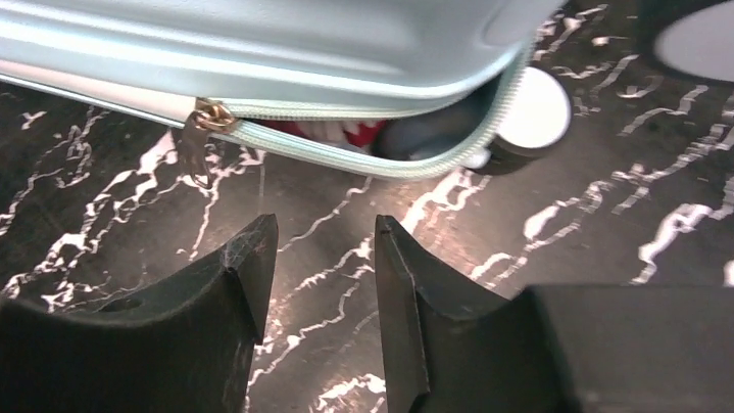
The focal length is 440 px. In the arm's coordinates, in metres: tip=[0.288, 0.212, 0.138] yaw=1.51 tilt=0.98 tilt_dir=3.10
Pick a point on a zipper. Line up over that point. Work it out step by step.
Zipper: pixel (213, 119)
Spot straight below the gripper: (334, 223)
Error right in the picture ≈ -0.036 m
Error up in the picture ≈ 0.035 m
Picture right, in the arm's axes = (cos(yaw), sin(yaw)) = (cos(1.51), sin(1.51)) = (0.061, 0.998)
Picture up, in the arm's axes = (-sin(yaw), cos(yaw)) = (-0.998, 0.061)
Move = error right * picture right + error up * picture up = -0.036 * (0.061, 0.998) + 0.035 * (-0.998, 0.061) = (-0.037, -0.034) m
Goal = tip + move = (0.288, 0.212) + (-0.037, -0.034) = (0.251, 0.178) m
Length of the move = sqrt((-0.037)^2 + (-0.034)^2) = 0.050 m
Lined up to begin with (within 0.02 m)? 0.050 >= 0.02, so no
